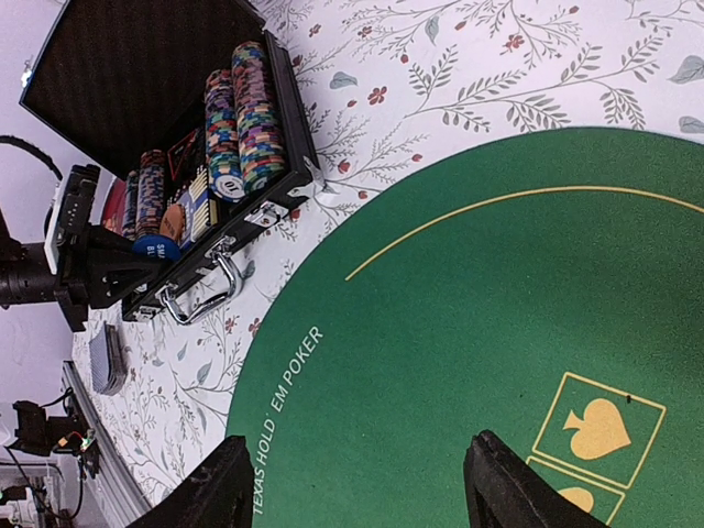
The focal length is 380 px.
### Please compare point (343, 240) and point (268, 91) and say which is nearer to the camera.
point (343, 240)

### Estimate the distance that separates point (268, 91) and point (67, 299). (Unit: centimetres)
24.3

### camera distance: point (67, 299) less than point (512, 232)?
Nope.

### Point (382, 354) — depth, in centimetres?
21.3

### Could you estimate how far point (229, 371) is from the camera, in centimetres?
29.3

